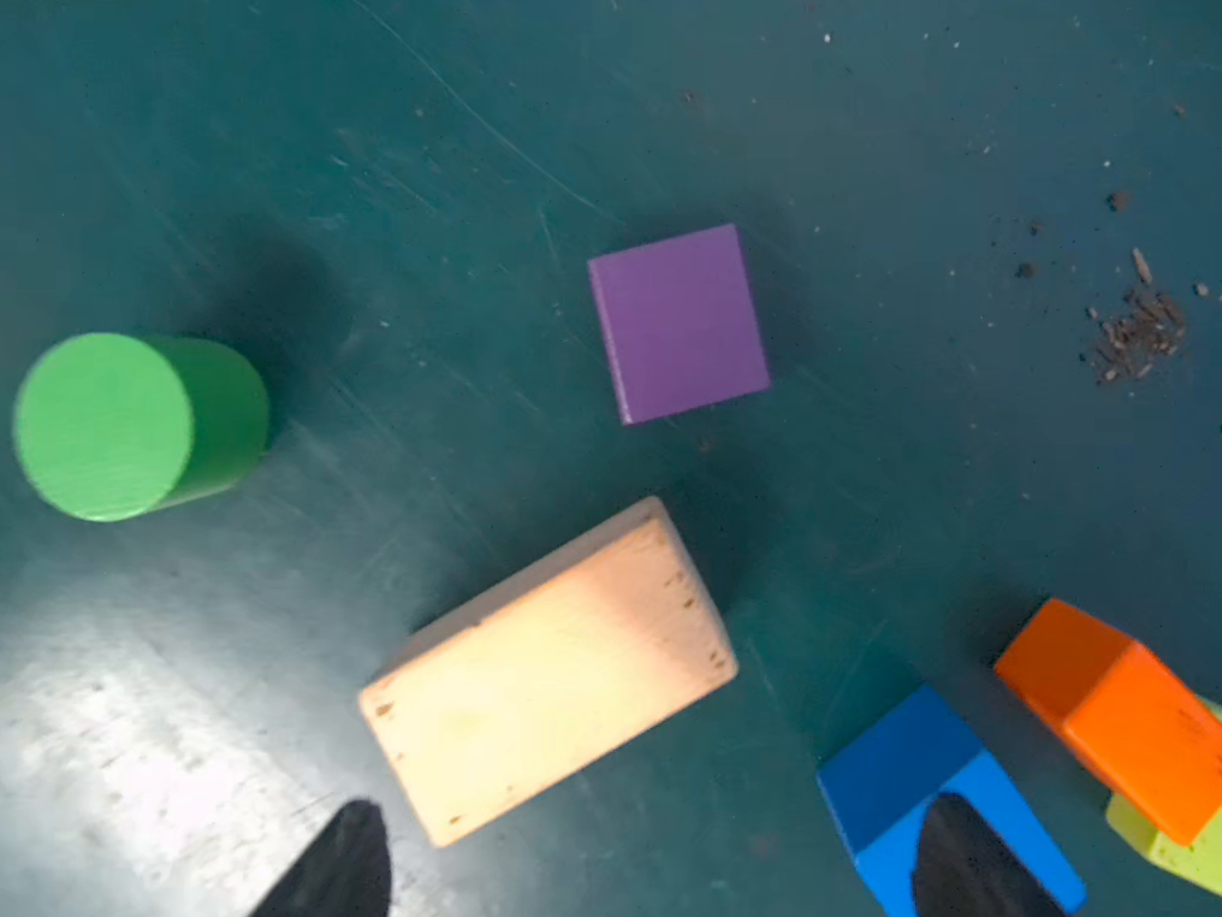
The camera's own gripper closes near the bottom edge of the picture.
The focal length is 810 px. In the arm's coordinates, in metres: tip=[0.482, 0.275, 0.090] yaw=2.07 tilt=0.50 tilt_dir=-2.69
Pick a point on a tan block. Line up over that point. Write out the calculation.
Tan block: at (546, 667)
Going straight down, the gripper lands at: (629, 736)
Error right in the image ≈ -0.014 m
Error up in the image ≈ 0.010 m
Image right, in the arm's axes = (cos(yaw), sin(yaw)) = (cos(2.07), sin(2.07)) = (-0.479, 0.878)
Image up, in the arm's axes = (-sin(yaw), cos(yaw)) = (-0.878, -0.479)
Move = error right × image right + error up × image up = -0.014 × (-0.479, 0.878) + 0.010 × (-0.878, -0.479) = (-0.002, -0.017) m
New position = tip + move = (0.482, 0.275) + (-0.002, -0.017) = (0.480, 0.258) m
Length of the move = √((-0.002)² + (-0.017)²) = 0.017 m
Already lined up (within 0.02 m)? 0.017 < 0.02, so yes
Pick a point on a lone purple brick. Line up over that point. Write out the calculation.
Lone purple brick: at (678, 324)
Going straight down, the gripper lands at: (629, 736)
Error right in the image ≈ 0.009 m
Error up in the image ≈ 0.066 m
Image right, in the arm's axes = (cos(yaw), sin(yaw)) = (cos(2.07), sin(2.07)) = (-0.479, 0.878)
Image up, in the arm's axes = (-sin(yaw), cos(yaw)) = (-0.878, -0.479)
Move = error right × image right + error up × image up = 0.009 × (-0.479, 0.878) + 0.066 × (-0.878, -0.479) = (-0.062, -0.024) m
New position = tip + move = (0.482, 0.275) + (-0.062, -0.024) = (0.420, 0.251) m
Length of the move = √((-0.062)² + (-0.024)²) = 0.066 m
Already lined up (within 0.02 m)? 0.066 ≥ 0.02, so no
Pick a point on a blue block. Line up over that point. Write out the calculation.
Blue block: at (905, 775)
Going straight down, the gripper lands at: (629, 736)
Error right in the image ≈ 0.051 m
Error up in the image ≈ -0.012 m
Image right, in the arm's axes = (cos(yaw), sin(yaw)) = (cos(2.07), sin(2.07)) = (-0.479, 0.878)
Image up, in the arm's axes = (-sin(yaw), cos(yaw)) = (-0.878, -0.479)
Move = error right × image right + error up × image up = 0.051 × (-0.479, 0.878) + (-0.012) × (-0.878, -0.479) = (-0.014, 0.051) m
New position = tip + move = (0.482, 0.275) + (-0.014, 0.051) = (0.468, 0.326) m
Length of the move = √((-0.014)² + 0.051²) = 0.053 m
Already lined up (within 0.02 m)? 0.053 ≥ 0.02, so no
